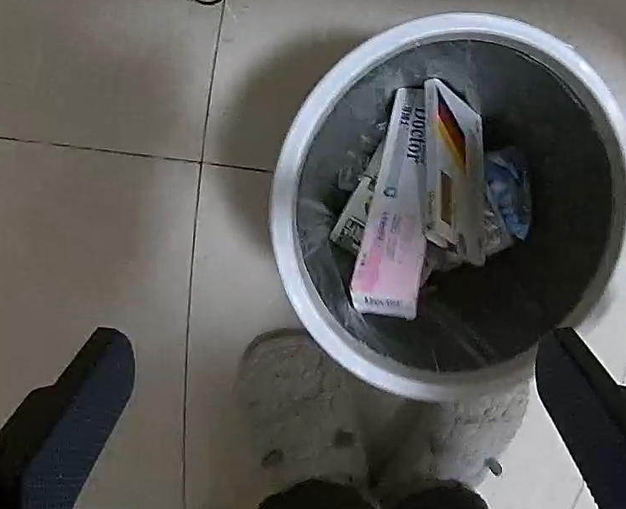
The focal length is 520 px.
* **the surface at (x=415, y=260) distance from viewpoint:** 38.3 cm.
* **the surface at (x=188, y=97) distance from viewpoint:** 53.1 cm.
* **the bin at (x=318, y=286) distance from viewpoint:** 35.6 cm.
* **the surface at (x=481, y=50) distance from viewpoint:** 31.7 cm.
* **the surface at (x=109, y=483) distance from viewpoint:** 65.3 cm.
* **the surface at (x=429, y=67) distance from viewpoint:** 36.4 cm.
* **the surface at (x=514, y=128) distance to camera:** 39.4 cm.
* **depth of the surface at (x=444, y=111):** 38.7 cm.
